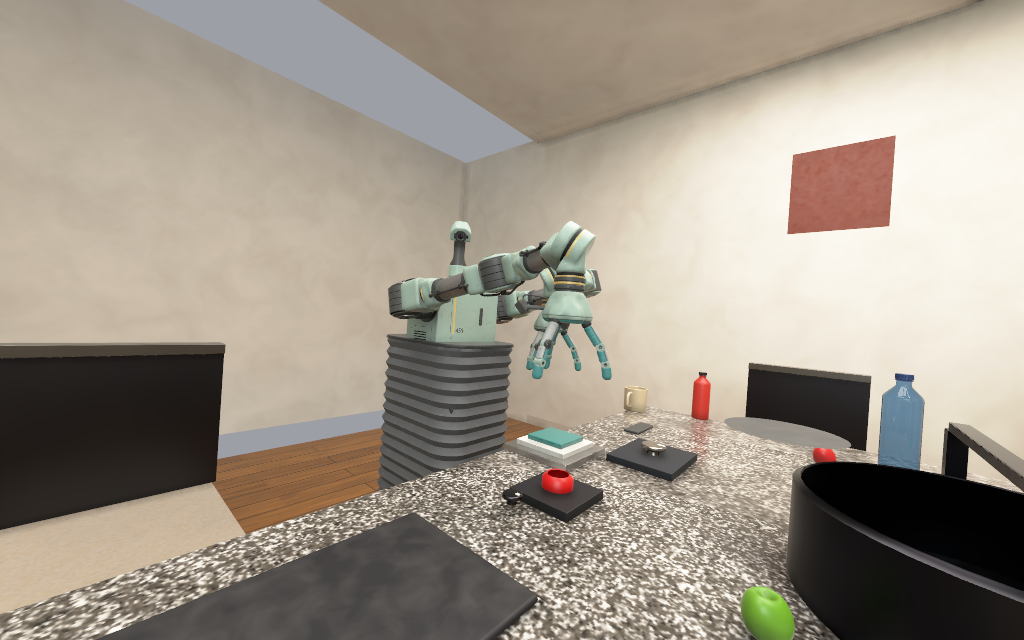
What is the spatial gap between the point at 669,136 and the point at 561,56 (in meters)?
1.112

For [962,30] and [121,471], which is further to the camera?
[962,30]

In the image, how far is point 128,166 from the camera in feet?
8.445

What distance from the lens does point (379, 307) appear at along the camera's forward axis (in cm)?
402.5

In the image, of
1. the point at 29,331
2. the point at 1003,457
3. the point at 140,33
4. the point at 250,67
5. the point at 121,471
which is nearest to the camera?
the point at 1003,457

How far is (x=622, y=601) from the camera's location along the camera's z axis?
18.21 inches

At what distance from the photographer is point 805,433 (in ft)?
2.032

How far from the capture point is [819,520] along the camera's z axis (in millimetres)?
465

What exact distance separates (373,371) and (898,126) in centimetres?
451.4

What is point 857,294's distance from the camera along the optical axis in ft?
7.643

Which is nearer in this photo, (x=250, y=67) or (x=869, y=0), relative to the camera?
(x=869, y=0)

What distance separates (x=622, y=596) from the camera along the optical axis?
471 mm

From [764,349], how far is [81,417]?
3320mm

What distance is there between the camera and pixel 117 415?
39.39 inches

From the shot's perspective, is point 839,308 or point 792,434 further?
point 839,308

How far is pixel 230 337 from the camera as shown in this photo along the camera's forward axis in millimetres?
3056

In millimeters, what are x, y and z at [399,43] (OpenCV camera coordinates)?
(-802, -1971, 2677)

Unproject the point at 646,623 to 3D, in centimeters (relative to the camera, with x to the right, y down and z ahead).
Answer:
(15.4, 34.8, 43.1)

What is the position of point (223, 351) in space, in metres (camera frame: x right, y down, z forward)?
(-0.889, 0.097, 1.157)

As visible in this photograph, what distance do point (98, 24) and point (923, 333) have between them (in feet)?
17.779

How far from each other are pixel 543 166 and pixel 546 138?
275 millimetres

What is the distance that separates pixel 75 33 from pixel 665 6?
3664 millimetres

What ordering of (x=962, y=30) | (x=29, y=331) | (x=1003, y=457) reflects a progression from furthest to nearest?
1. (x=29, y=331)
2. (x=962, y=30)
3. (x=1003, y=457)
